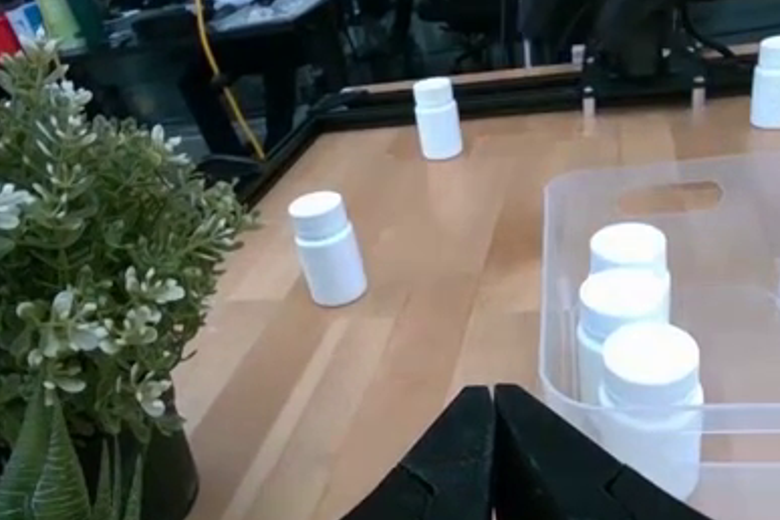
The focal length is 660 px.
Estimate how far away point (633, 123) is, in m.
0.652
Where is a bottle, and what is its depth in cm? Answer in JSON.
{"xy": [321, 226], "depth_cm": 42.9}
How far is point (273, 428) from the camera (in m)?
0.367
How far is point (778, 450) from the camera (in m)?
0.269
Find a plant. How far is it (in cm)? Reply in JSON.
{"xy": [9, 234], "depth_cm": 20.2}
